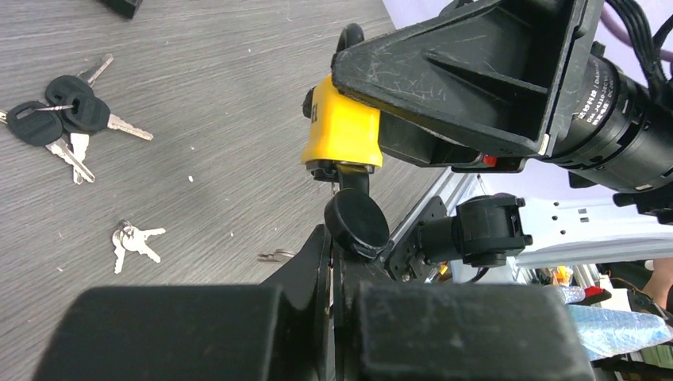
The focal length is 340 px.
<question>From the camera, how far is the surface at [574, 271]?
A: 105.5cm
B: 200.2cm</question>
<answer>A: 105.5cm</answer>
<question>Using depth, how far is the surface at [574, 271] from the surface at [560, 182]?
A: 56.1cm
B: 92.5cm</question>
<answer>A: 56.1cm</answer>
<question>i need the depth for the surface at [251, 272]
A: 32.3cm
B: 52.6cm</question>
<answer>A: 32.3cm</answer>
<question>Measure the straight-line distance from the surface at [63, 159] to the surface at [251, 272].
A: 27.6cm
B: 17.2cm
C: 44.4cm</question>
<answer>B: 17.2cm</answer>
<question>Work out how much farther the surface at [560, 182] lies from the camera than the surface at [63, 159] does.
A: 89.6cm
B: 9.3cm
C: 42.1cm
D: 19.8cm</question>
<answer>C: 42.1cm</answer>
